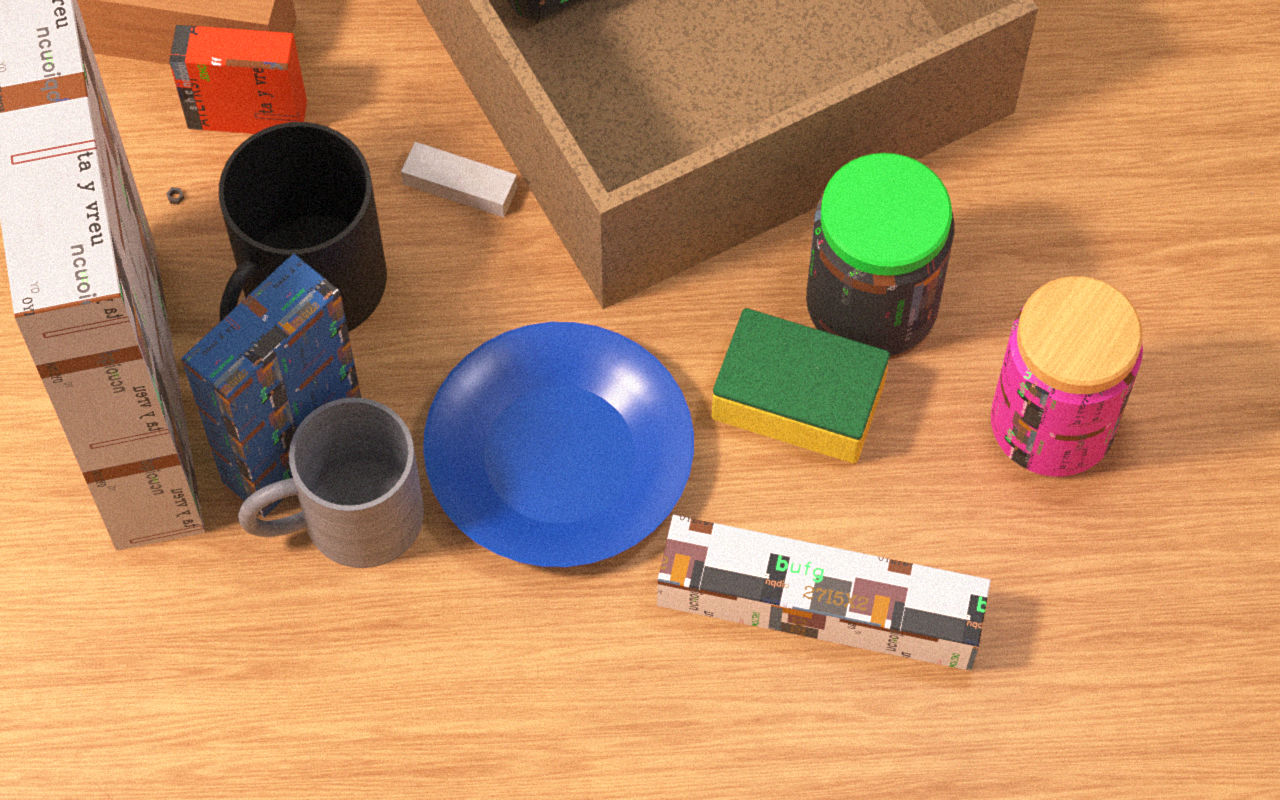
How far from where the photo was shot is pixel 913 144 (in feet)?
5.79

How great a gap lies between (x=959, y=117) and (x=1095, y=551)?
0.29 meters

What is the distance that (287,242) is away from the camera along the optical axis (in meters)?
1.75

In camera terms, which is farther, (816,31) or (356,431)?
(816,31)

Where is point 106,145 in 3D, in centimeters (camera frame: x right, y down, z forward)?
(-28.8, -13.7, 151.2)

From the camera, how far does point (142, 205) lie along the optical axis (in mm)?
1710

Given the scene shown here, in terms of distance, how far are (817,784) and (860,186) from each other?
0.35 metres

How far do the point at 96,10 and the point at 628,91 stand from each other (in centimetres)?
34.1

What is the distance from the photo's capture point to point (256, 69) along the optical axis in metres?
1.72

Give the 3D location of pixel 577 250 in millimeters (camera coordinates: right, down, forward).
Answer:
(-39, -92, 1730)

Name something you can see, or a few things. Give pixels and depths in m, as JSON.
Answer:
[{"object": "jar", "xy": [880, 252], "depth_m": 1.621}]

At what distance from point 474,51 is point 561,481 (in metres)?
0.28

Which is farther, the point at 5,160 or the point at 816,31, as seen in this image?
the point at 816,31

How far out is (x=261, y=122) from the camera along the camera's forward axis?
1779 mm

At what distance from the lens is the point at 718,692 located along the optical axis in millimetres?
1629

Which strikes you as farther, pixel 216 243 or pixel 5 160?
pixel 216 243

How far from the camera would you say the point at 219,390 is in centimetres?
152.9

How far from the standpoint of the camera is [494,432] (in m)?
1.70
